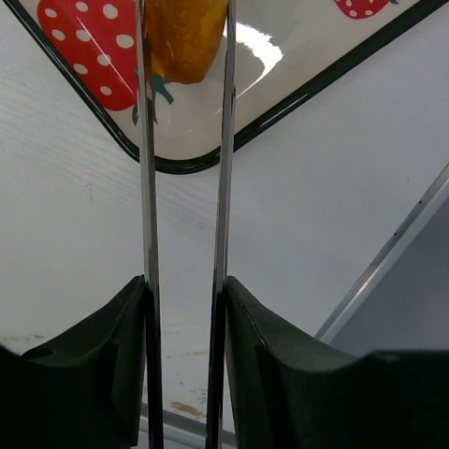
If the camera pans right, does the strawberry tray at 294,65 leave the frame earlier or later than whatever is at the centre right now?
=> later
Going by the picture, should the strawberry tray at 294,65 be shifted left or right to make it more off-centre?
=> right
